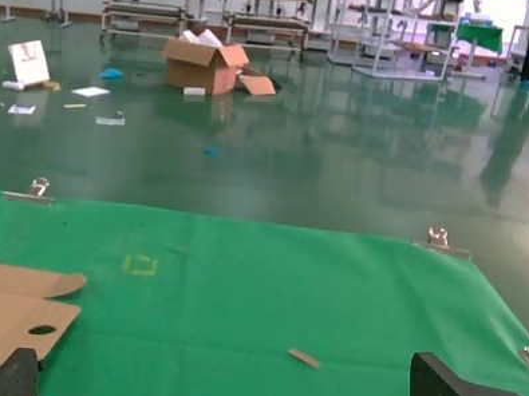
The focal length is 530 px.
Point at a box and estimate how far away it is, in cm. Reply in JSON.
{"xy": [194, 66], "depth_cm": 424.9}
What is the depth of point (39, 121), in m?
3.437
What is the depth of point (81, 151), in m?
3.022
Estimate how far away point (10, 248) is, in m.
0.637
